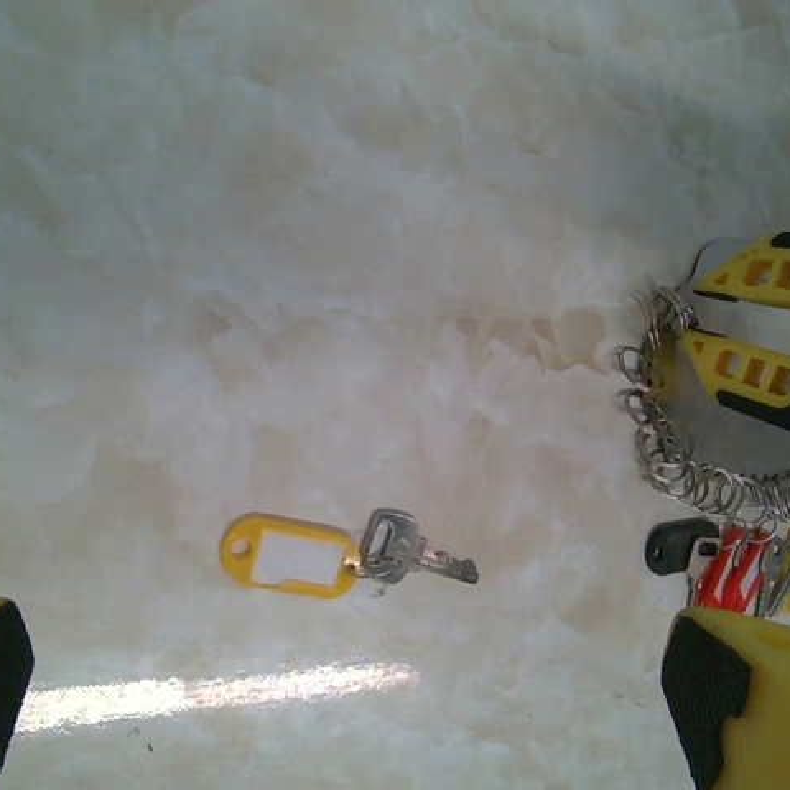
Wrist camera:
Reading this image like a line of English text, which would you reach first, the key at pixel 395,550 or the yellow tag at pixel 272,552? the yellow tag
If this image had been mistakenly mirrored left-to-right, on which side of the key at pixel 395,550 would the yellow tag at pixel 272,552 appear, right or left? right
